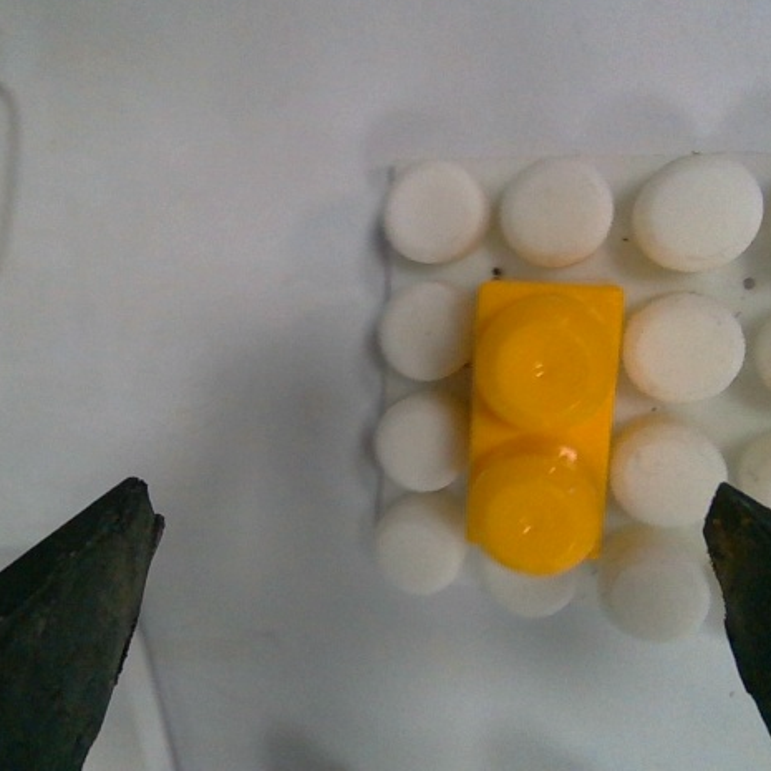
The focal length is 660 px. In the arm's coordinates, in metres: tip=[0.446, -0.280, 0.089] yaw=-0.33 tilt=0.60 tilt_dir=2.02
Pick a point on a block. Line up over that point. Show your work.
Block: at (541, 425)
Going straight down, the gripper lands at: (497, 448)
Gap right in the image ≈ 0.010 m
Gap up in the image ≈ 0.007 m
Image right, in the arm's axes = (cos(yaw), sin(yaw)) = (cos(-0.33), sin(-0.33)) = (0.946, -0.324)
Image up, in the arm's axes = (-sin(yaw), cos(yaw)) = (0.324, 0.946)
Move = gap right · image right + gap up · image up = 0.010 · (0.946, -0.324) + 0.007 · (0.324, 0.946) = (0.012, 0.003) m
New position = tip + move = (0.446, -0.280) + (0.012, 0.003) = (0.458, -0.277) m
Distance to move = √(0.012² + 0.003²) = 0.012 m
Lined up already (within 0.02 m)? 0.012 < 0.02, so yes
